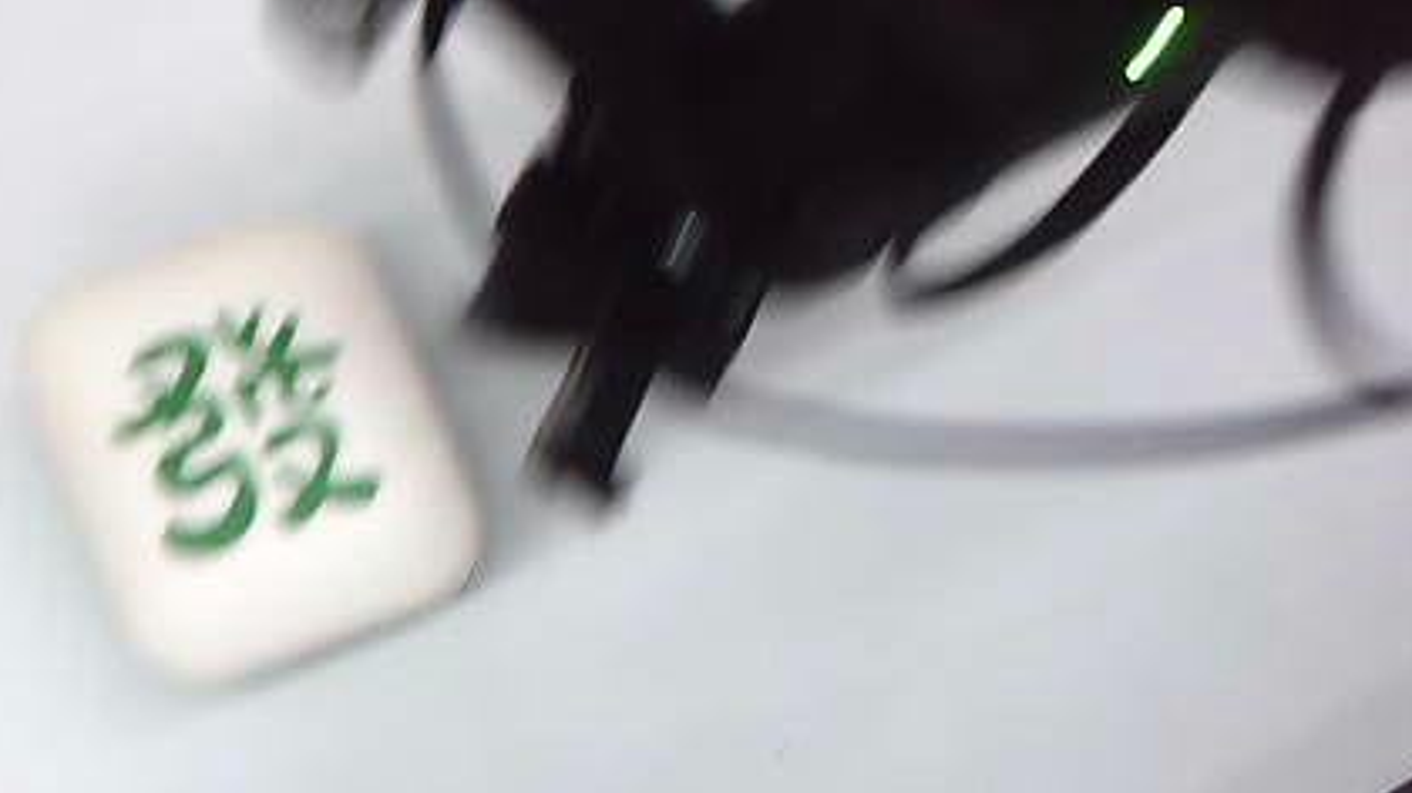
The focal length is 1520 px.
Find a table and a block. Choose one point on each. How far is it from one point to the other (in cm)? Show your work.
Table: at (906, 687), depth ≈ 41.0 cm
Block: at (257, 458), depth ≈ 33.4 cm
Difference in the image plane ≈ 16.9 cm
Depth difference = 41.0 − 33.4 = 7.6 cm
Total distance = √(difference in the image plane² + depth difference²) = √(16.9² + 7.6²) = 18.5 cm
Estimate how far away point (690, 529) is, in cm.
41.2
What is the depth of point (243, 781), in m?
0.39
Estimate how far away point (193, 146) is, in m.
0.42
